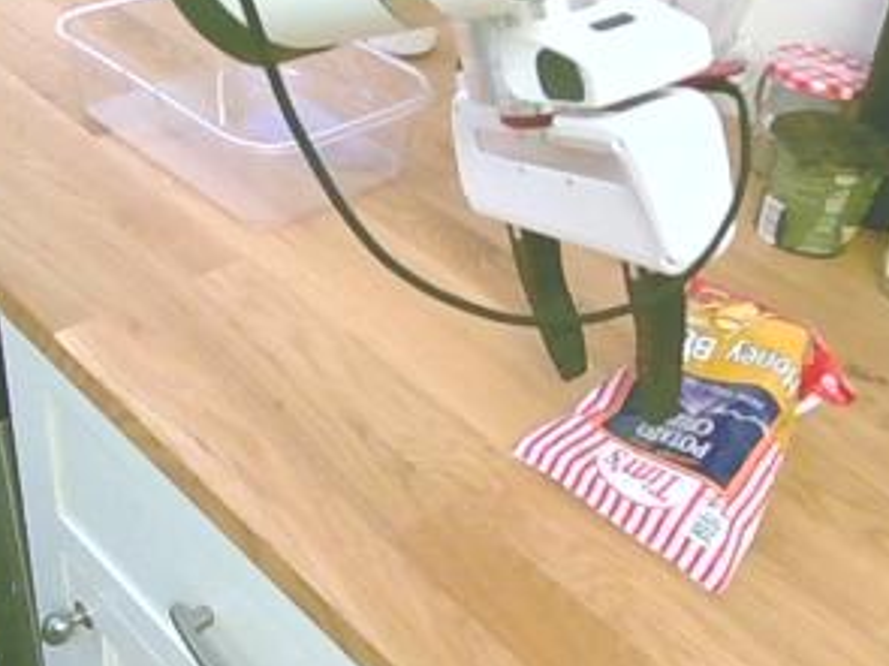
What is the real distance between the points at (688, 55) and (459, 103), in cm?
16.8
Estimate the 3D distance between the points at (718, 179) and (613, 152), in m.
0.05
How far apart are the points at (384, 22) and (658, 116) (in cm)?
12.6
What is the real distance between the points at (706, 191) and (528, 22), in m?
0.11
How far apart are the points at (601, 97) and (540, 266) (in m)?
0.17
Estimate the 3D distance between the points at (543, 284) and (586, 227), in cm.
8.8
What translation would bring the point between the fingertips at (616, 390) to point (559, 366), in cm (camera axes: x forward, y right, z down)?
3.0, -2.7, -1.3
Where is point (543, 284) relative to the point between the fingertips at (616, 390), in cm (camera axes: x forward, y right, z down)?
1.1, -3.8, -5.9
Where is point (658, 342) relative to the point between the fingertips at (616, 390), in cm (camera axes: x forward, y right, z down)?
-6.7, 0.8, -2.7
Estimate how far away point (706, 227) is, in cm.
51.8
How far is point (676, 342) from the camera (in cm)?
58.6
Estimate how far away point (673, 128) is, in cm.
50.6
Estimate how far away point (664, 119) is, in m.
0.51
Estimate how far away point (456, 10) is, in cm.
46.4
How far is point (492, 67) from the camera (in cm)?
54.9
